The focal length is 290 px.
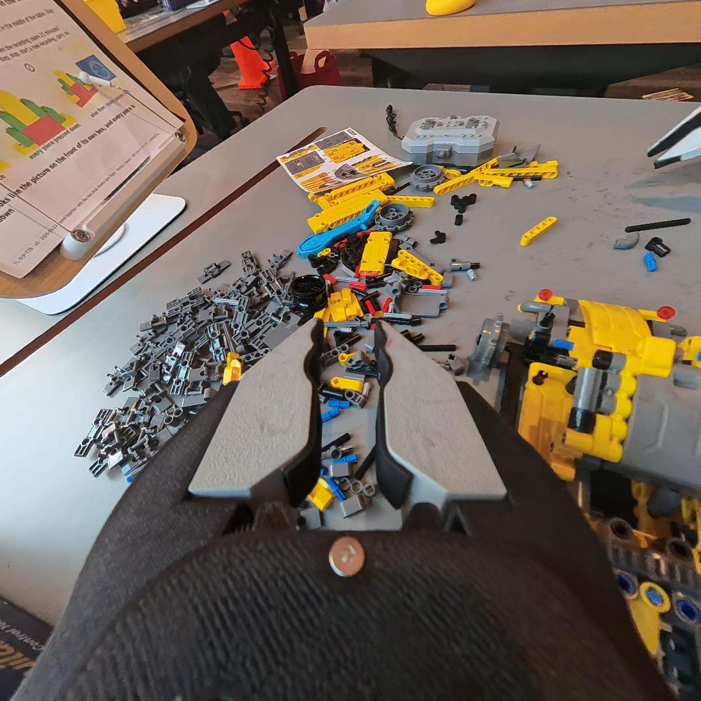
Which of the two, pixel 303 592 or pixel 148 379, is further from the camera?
pixel 148 379

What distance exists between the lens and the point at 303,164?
426mm

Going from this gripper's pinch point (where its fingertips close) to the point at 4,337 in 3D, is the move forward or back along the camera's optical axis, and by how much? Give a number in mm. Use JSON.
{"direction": "forward", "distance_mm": 175}

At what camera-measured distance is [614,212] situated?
272 millimetres

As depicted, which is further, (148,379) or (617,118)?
(617,118)

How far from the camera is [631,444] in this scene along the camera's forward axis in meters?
0.101

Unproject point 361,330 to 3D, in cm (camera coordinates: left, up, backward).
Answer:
(-0.9, 1.7, -25.0)

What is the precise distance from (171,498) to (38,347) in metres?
0.381

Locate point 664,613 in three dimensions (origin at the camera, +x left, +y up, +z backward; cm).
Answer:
(-9.9, -8.3, -9.3)

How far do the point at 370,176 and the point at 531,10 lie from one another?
29.9cm

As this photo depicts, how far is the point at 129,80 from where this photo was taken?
0.343m

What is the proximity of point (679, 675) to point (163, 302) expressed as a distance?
1.364 ft

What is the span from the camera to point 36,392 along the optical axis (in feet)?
0.899

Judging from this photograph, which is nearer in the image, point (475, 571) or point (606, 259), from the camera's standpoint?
point (475, 571)

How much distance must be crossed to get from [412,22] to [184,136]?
379mm

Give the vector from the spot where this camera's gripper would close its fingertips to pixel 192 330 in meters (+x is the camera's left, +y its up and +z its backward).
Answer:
(0.141, 0.002, -0.111)

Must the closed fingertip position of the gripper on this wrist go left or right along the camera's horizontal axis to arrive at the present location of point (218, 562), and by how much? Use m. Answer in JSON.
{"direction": "left", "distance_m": 0.022}

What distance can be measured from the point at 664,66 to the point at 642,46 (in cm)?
4.1

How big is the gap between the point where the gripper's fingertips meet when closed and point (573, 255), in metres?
0.228

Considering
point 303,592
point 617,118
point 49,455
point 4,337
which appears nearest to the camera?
point 303,592

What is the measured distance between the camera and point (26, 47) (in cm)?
27.5

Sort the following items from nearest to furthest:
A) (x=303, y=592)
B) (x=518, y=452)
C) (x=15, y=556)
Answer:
1. (x=303, y=592)
2. (x=518, y=452)
3. (x=15, y=556)

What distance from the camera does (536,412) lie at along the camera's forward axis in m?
0.154

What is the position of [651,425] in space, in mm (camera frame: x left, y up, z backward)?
(-102, -25, -100)

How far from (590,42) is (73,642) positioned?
0.616 metres

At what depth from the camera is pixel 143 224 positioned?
1.324ft

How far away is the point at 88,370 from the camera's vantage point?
0.279 metres
